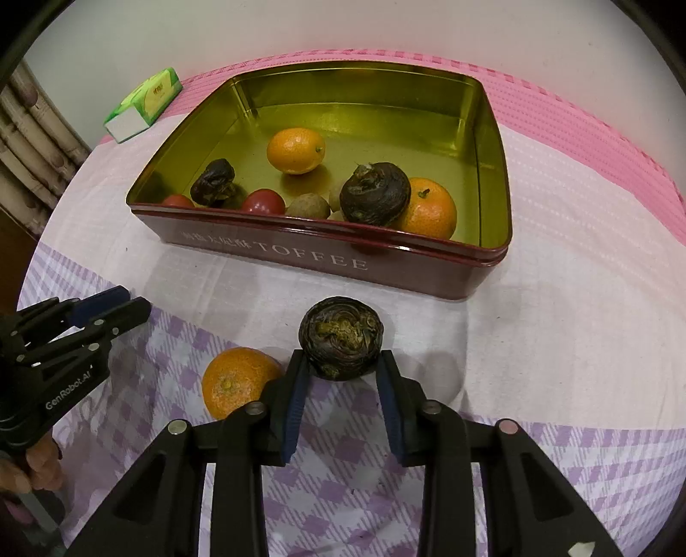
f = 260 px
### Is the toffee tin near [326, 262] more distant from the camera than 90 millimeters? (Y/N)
Y

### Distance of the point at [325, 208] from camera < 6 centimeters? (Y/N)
N

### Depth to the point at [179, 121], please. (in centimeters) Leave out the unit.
25.6

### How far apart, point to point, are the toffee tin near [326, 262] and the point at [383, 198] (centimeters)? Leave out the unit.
4.3

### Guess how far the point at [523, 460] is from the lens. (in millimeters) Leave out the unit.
51

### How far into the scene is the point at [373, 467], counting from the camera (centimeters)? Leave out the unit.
10.9

